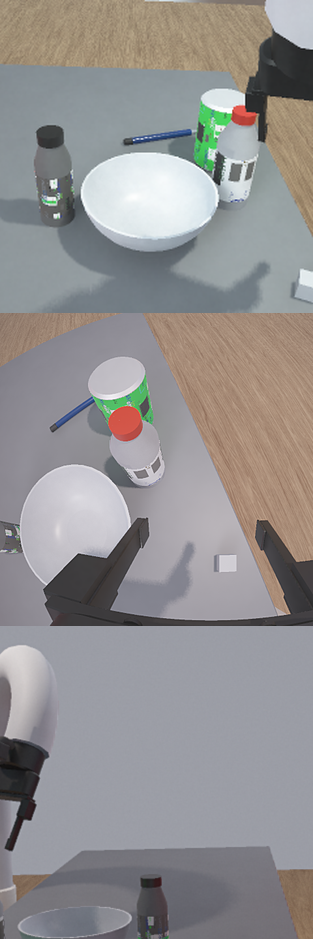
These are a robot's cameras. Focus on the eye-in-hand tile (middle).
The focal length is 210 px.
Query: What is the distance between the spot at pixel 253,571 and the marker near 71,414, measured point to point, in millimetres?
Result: around 384 mm
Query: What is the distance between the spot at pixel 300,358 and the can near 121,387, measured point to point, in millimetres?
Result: around 1909 mm
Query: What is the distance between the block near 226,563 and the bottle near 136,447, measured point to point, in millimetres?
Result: around 176 mm
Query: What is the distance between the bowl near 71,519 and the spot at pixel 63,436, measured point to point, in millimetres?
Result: around 145 mm
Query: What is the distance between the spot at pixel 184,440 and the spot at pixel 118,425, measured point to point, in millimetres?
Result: around 160 mm
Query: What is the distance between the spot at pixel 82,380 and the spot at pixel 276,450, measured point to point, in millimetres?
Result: around 1133 mm
